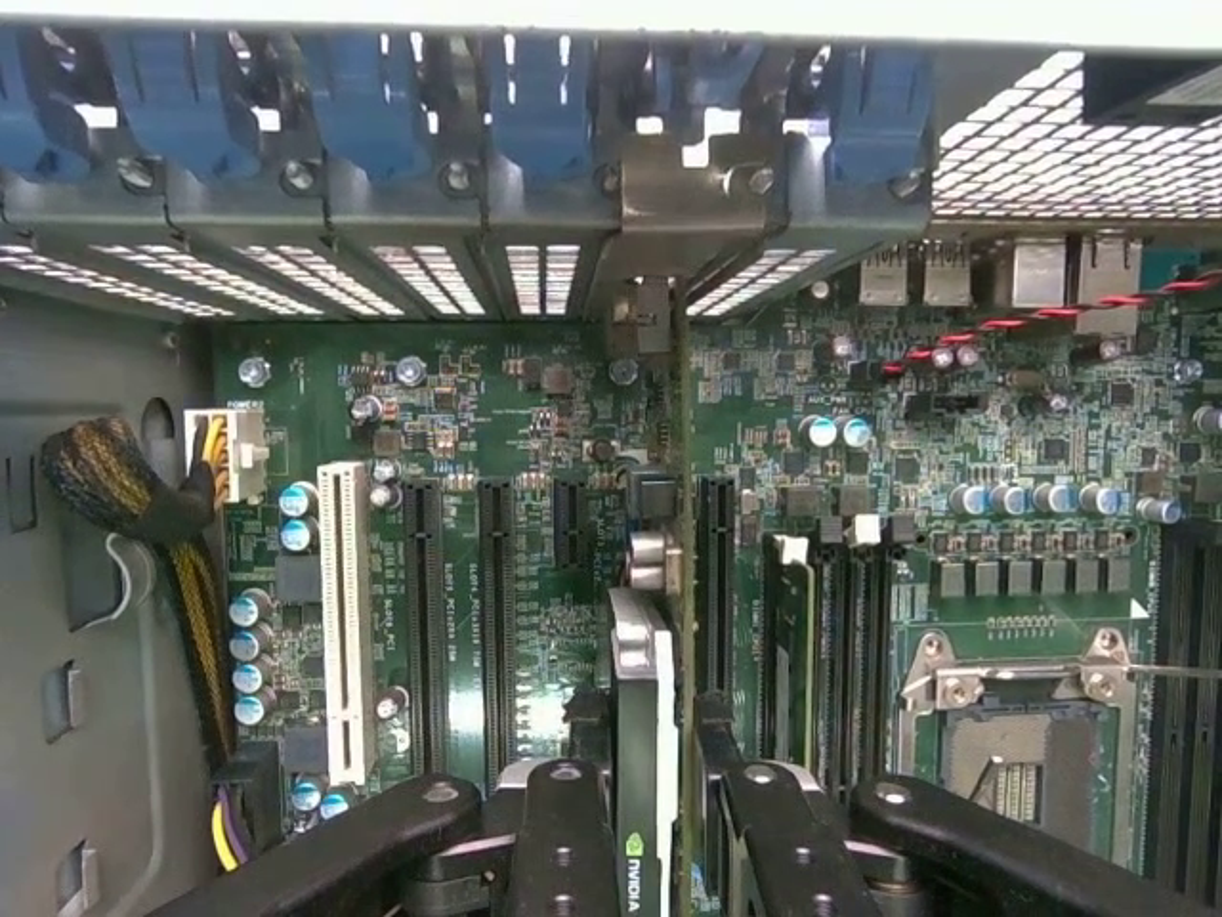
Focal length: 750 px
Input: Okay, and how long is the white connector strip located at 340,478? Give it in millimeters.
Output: about 86 mm
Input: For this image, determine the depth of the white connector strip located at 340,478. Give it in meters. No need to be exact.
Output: about 0.19 m
